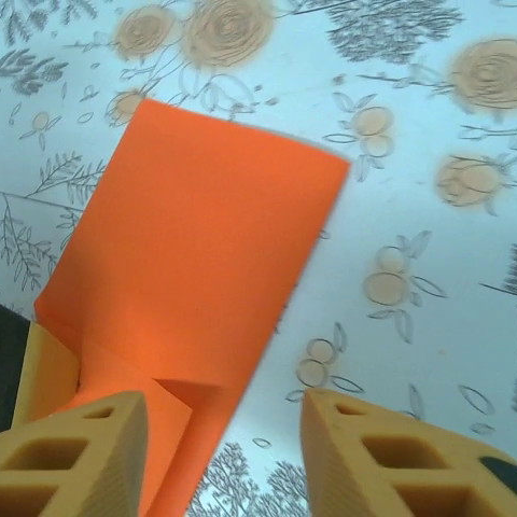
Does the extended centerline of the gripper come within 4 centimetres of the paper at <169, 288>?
yes
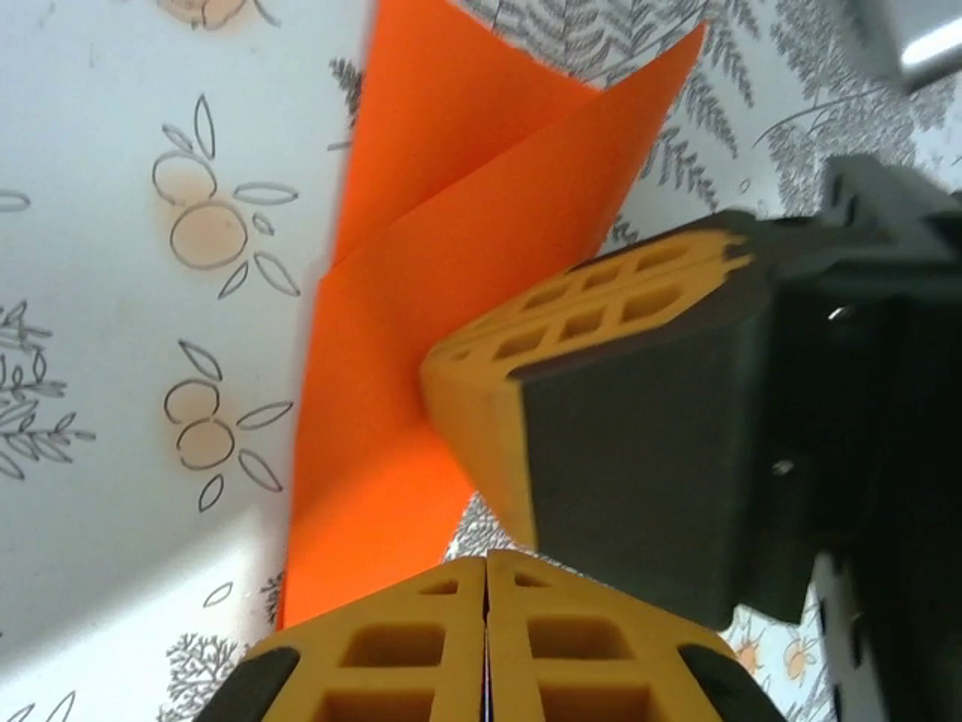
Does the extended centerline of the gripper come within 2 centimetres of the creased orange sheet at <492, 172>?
no
